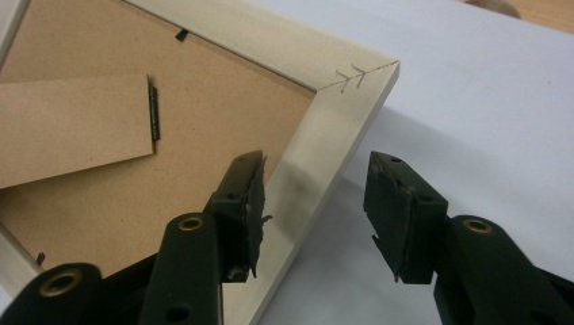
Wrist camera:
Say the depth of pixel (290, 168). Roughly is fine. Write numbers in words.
Twelve centimetres.
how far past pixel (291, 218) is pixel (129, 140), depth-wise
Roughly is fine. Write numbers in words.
Two centimetres.
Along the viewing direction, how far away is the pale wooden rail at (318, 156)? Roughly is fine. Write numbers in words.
Twelve centimetres.
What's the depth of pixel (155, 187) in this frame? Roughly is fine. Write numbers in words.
Fourteen centimetres.
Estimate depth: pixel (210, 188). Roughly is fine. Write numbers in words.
Thirteen centimetres.
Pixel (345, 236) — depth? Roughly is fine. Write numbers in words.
Seventeen centimetres.
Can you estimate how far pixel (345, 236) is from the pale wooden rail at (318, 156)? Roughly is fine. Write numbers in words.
Seven centimetres.
